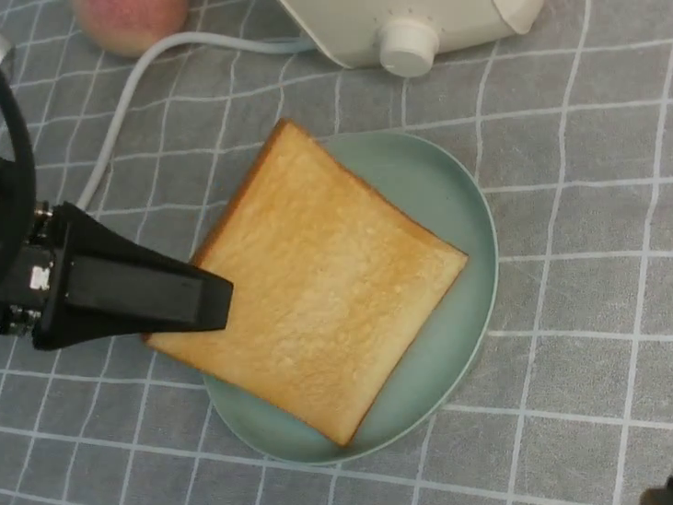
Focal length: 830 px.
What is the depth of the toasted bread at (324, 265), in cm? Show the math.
True size: about 11.7 cm
Opposite edges: (244, 389), (374, 190)
Size in the image = sqrt((374 - 244)^2 + (389 - 190)^2) = 238 px
Distance = focal length * true size / size in the image = 830 * 11.7 / 238 = 40.8 cm
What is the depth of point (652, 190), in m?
0.401
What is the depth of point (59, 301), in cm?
30.6
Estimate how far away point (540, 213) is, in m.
0.426
